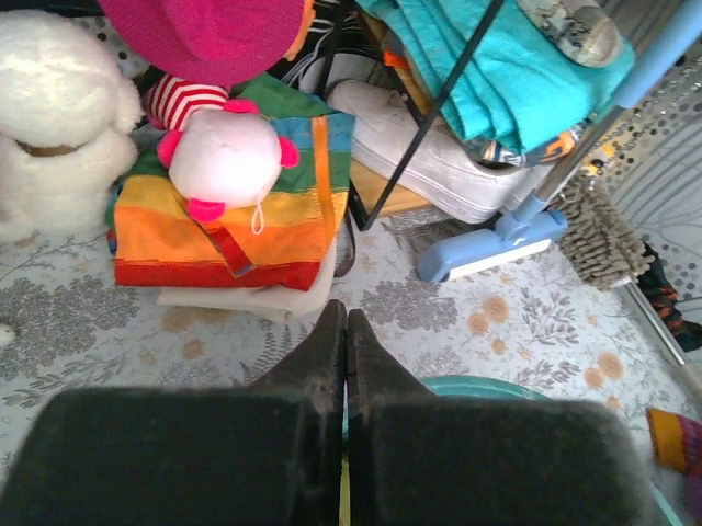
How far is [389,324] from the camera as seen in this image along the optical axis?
53.3 cm

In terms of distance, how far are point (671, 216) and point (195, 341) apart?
2.447 ft

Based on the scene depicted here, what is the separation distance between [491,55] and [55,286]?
0.490 m

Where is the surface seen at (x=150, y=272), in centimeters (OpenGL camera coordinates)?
(-20.6, -0.3, -43.7)

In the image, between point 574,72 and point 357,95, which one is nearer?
point 574,72

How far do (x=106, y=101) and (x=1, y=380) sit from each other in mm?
278

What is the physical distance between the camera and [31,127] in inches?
13.90

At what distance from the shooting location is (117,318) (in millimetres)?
448

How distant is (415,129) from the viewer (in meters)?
0.555

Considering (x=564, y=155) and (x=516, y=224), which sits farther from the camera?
(x=516, y=224)

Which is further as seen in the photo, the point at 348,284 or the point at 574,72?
the point at 348,284

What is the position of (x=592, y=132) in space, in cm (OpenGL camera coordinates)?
(24.1, 13.7, -41.9)

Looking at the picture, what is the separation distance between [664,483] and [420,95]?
56.3cm

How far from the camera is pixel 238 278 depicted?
45.0cm

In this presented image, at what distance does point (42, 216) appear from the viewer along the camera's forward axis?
1.381 feet

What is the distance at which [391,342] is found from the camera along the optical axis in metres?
0.522

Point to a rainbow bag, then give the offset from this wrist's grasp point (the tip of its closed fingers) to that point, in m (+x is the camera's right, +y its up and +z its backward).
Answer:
(236,214), offset (-0.129, 0.079, -0.338)

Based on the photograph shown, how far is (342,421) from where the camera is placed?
7.7cm
